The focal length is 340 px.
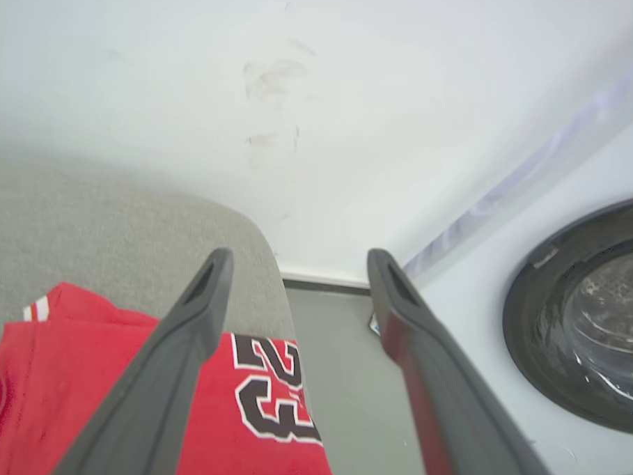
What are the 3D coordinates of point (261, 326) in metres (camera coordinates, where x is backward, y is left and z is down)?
(-0.310, 0.051, 0.081)

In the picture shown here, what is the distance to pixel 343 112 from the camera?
1.658ft

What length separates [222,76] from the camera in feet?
1.39

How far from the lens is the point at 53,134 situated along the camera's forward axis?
420 millimetres

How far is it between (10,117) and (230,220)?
12.41 inches

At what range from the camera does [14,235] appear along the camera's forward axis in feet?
0.76

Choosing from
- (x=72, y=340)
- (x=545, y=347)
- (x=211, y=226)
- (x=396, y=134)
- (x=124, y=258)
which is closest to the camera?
(x=72, y=340)

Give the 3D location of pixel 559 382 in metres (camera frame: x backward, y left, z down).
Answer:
(-0.719, -0.502, 0.299)

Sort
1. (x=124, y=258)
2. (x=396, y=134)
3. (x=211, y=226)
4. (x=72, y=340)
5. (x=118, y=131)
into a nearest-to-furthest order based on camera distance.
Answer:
(x=72, y=340) → (x=124, y=258) → (x=211, y=226) → (x=118, y=131) → (x=396, y=134)

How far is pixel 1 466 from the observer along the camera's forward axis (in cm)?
13.1

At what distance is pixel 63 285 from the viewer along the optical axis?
0.709 feet

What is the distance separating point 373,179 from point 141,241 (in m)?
0.43

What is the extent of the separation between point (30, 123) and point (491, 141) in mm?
705

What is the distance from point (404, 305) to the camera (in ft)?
0.28

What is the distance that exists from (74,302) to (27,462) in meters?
0.09

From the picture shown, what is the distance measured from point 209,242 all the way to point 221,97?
0.22 m

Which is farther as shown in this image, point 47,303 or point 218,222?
point 218,222

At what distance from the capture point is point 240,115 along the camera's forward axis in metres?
0.47

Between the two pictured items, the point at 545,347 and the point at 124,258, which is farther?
the point at 545,347

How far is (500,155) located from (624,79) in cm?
20.7

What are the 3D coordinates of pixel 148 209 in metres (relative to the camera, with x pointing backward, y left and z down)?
(-0.323, 0.165, -0.028)

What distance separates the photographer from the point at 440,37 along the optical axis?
1.494 ft
